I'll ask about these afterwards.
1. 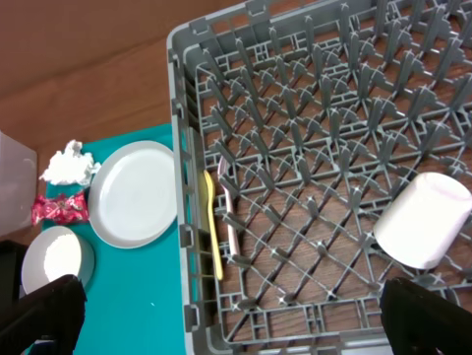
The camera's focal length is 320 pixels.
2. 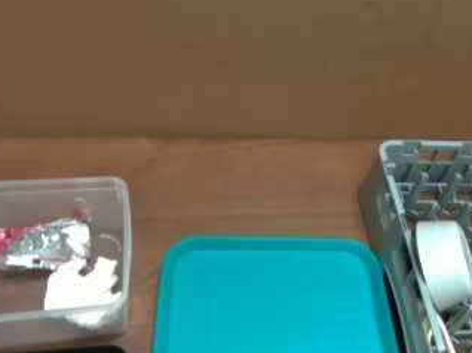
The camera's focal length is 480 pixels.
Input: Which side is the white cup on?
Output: right
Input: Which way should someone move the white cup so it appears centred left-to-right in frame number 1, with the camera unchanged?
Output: left
